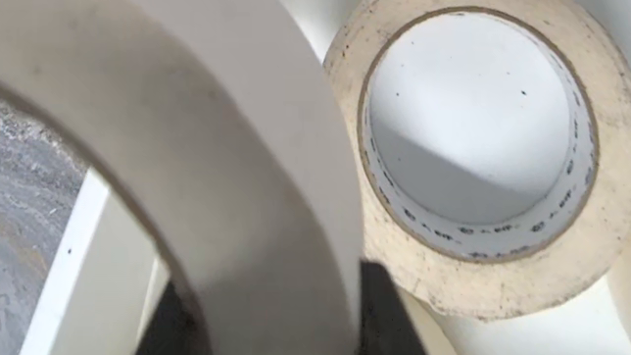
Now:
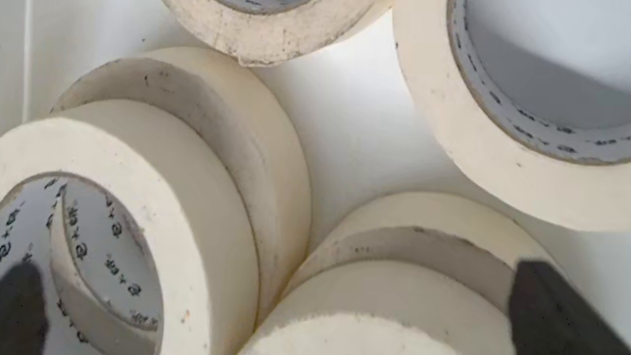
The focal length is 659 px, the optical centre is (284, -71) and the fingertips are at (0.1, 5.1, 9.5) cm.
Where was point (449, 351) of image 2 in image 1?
out of view
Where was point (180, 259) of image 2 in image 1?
out of view
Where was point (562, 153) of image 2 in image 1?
out of view
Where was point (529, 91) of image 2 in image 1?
out of view
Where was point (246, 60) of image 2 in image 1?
[446, 310]
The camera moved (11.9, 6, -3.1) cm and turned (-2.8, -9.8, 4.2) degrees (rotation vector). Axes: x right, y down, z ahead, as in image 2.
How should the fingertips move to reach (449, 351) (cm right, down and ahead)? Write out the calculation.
Same point in image 1: out of view, so can't triangulate
Depth by eye ≈ 18.2 cm
Right of the camera ≈ 4.6 cm
Down from the camera ≈ 10.9 cm
From the fingertips = (right, down, depth) - fingertips = (4.6, 10.9, 18.2) - (0.1, 5.1, 9.5) = (4.5, 5.8, 8.7) cm
Between the fingers? no
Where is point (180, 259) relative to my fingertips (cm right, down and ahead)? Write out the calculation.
Same point in image 1: out of view, so can't triangulate
Depth by eye ≈ 21.4 cm
Right of the camera ≈ -3.4 cm
Down from the camera ≈ 10.0 cm
From the fingertips = (right, down, depth) - fingertips = (-3.4, 10.0, 21.4) - (0.1, 5.1, 9.5) = (-3.5, 4.9, 11.9) cm
Between the fingers? no
